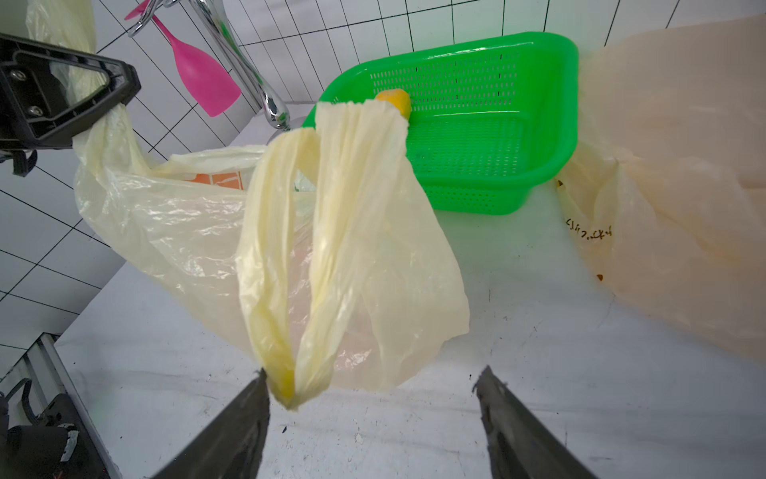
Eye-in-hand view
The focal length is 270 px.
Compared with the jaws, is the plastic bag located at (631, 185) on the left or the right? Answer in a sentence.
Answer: The side of the gripper that the plastic bag located at (631, 185) is on is the right.
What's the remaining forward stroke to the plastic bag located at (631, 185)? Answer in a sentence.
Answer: Along the gripper's pointing direction, the plastic bag located at (631, 185) lies ahead of the fingertips by 17.9 cm.
